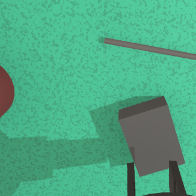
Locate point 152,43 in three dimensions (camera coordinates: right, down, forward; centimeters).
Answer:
(3.8, -3.8, 19.3)

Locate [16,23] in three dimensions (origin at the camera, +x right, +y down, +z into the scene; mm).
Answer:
(-55, -50, 196)

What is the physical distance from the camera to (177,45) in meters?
0.192

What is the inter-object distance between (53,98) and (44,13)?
0.061 metres

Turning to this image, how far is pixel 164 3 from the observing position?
0.602ft

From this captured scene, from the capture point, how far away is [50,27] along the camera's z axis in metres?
0.195

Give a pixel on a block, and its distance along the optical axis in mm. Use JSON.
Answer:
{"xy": [151, 136], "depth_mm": 196}

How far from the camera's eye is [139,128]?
0.195m

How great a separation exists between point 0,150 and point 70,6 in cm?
12.5

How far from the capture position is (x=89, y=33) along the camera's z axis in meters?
0.194

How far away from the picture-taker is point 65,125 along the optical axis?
219mm

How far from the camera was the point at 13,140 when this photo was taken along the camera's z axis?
227 millimetres

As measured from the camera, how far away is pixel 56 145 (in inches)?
8.88
